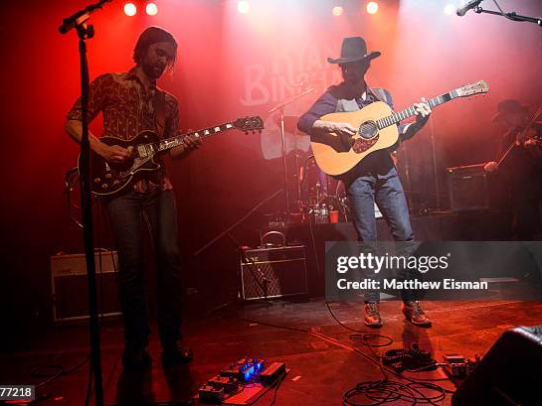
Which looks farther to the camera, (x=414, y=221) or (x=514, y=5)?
(x=514, y=5)

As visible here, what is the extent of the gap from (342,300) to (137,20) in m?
5.01

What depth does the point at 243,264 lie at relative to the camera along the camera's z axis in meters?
5.07

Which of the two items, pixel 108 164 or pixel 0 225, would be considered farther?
pixel 0 225

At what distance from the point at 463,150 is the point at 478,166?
5.15ft

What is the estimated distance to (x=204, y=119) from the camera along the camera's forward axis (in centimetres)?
724

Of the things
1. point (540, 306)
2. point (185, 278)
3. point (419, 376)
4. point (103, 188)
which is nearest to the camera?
point (419, 376)

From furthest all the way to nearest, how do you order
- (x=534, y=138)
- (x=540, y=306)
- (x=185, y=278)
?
(x=185, y=278), (x=534, y=138), (x=540, y=306)

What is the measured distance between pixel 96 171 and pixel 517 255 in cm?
483

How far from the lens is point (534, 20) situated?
124 inches

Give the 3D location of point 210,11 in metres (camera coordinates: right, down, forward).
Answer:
(-0.99, -3.13, 6.78)

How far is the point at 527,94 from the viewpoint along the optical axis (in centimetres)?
730

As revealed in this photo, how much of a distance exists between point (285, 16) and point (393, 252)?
15.0 feet

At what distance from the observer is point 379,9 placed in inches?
284

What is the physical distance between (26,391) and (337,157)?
289 cm

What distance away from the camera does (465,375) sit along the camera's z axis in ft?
7.61

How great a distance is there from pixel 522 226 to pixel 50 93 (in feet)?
22.0

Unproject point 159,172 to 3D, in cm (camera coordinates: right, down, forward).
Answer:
(-81, -22, 301)

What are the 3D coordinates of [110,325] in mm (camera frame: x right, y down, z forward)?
(-1715, 1310, 4455)

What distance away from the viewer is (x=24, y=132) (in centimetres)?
589

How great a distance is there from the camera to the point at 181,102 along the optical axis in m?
7.05

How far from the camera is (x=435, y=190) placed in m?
7.12

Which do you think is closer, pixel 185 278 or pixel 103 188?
pixel 103 188
